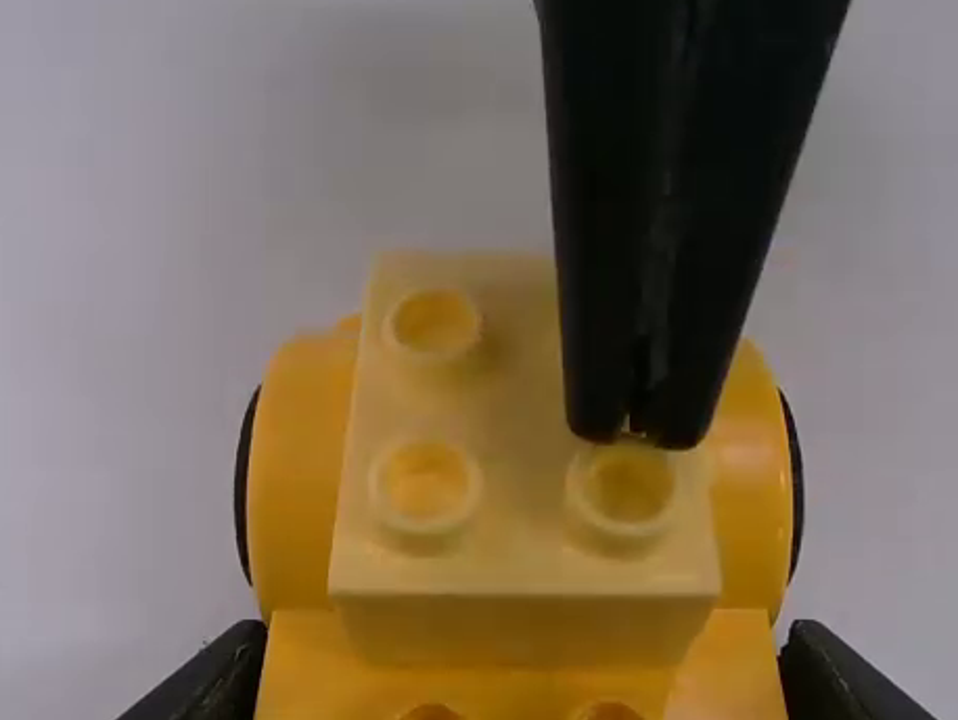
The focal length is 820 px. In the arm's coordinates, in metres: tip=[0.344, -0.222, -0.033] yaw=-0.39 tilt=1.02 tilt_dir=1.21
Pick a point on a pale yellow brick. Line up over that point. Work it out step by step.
Pale yellow brick: at (507, 400)
Spot straight below the gripper: (517, 673)
Gap right in the picture ~ 0.001 m
Gap up in the picture ~ 0.016 m
Picture right, in the arm's axes = (cos(yaw), sin(yaw)) = (cos(-0.39), sin(-0.39)) = (0.925, -0.380)
Picture up, in the arm's axes = (-sin(yaw), cos(yaw)) = (0.380, 0.925)
Move = gap right * picture right + gap up * picture up = 0.001 * (0.925, -0.380) + 0.016 * (0.380, 0.925) = (0.007, 0.014) m
Goal = tip + move = (0.344, -0.222) + (0.007, 0.014) = (0.351, -0.208) m
Length of the move = sqrt(0.007**2 + 0.014**2) = 0.016 m
Lined up to begin with (within 0.02 m)? 0.016 < 0.02, so yes
